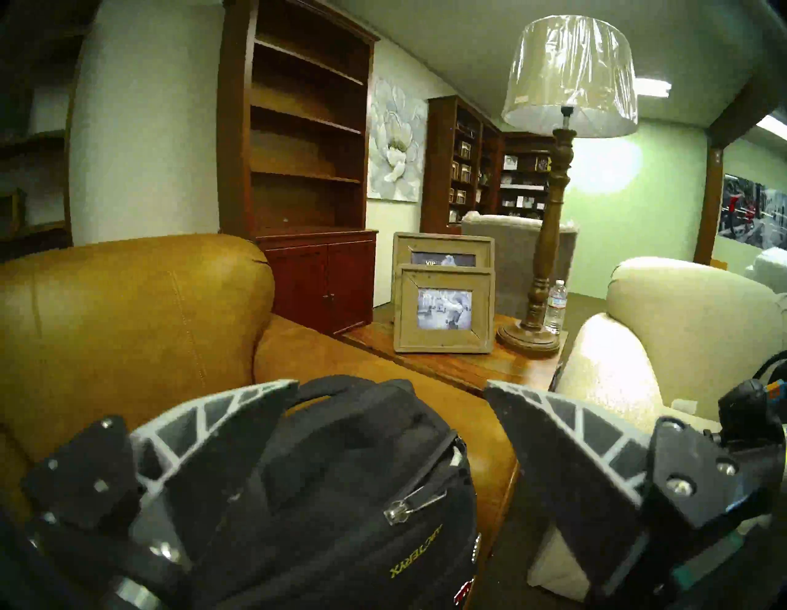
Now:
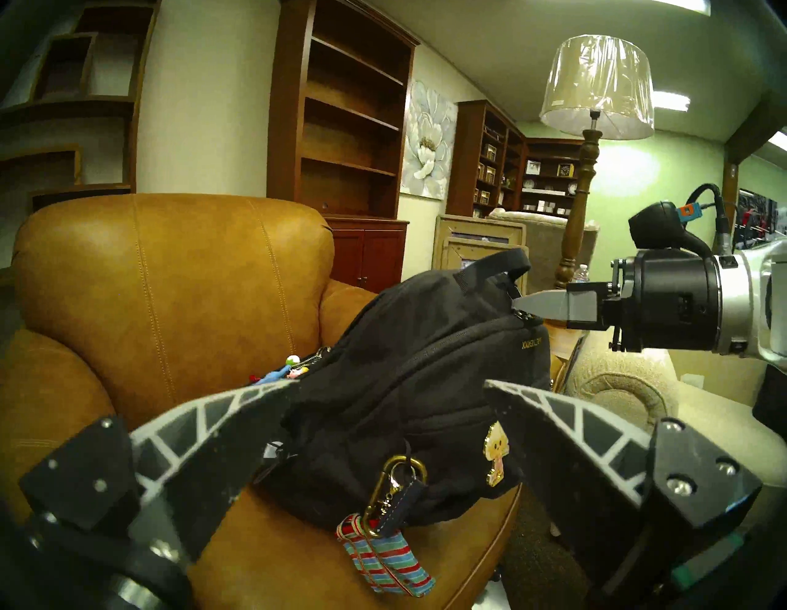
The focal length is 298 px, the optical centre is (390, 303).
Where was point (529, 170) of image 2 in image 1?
[506, 165]
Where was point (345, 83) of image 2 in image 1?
[300, 86]
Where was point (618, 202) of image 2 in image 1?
[599, 199]
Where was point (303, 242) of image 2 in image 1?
[230, 287]
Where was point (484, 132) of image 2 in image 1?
[456, 128]
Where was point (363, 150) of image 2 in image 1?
[325, 156]
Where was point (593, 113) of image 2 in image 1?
[565, 110]
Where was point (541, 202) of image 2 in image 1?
[520, 197]
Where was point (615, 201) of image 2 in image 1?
[595, 198]
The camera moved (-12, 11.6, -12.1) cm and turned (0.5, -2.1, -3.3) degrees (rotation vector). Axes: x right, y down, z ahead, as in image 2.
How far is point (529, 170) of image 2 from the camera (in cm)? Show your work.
Match in image 1: (506, 165)
Lens distortion: small
Without the rotation = (506, 165) rotated by (-0.5, 2.1, 3.3) degrees = (526, 173)
Parallax in x = 526 - 529 = -3 px, too small to triangulate
Estimated depth ≈ 409.2 cm
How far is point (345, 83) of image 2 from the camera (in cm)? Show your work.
Match in image 1: (300, 86)
Lens distortion: too large to triangulate
Estimated depth ≈ 186.6 cm
